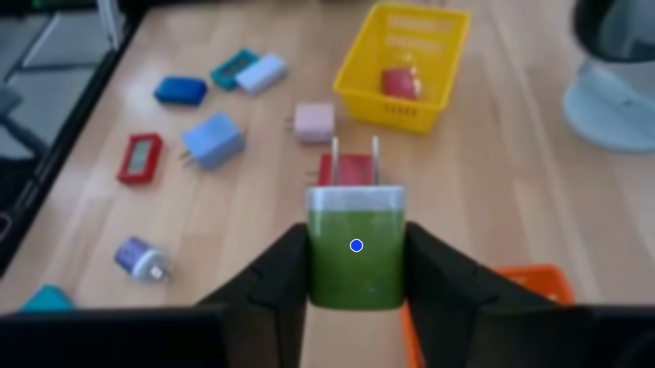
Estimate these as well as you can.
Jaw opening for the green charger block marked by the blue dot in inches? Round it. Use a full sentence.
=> To grasp the green charger block marked by the blue dot, the gripper must open about 1 inch.
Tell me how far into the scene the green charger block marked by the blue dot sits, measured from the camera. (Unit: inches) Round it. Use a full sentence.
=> The camera's distance to the green charger block marked by the blue dot comes out to 3 inches.
